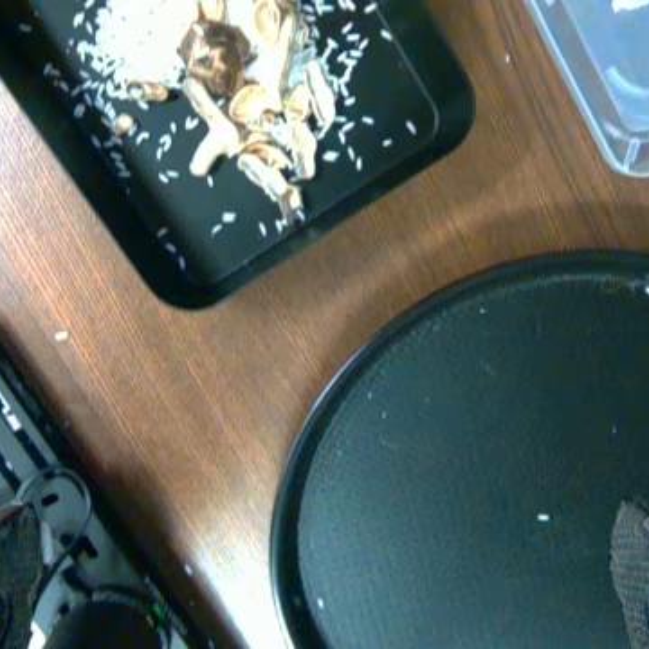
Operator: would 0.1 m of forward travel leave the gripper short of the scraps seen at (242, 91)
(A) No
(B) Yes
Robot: (B)
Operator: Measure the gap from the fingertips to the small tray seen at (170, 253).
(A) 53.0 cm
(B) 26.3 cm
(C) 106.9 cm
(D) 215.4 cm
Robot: (B)
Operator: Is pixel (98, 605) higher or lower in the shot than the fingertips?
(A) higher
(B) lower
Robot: (B)
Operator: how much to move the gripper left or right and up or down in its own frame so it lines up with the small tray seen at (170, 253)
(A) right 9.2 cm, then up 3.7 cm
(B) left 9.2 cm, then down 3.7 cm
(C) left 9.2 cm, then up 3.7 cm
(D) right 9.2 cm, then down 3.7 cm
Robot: (B)
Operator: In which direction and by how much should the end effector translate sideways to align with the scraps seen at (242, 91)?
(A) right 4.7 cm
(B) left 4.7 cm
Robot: (B)
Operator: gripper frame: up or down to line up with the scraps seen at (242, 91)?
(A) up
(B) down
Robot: (A)
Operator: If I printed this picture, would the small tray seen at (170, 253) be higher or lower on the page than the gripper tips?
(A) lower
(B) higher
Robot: (B)
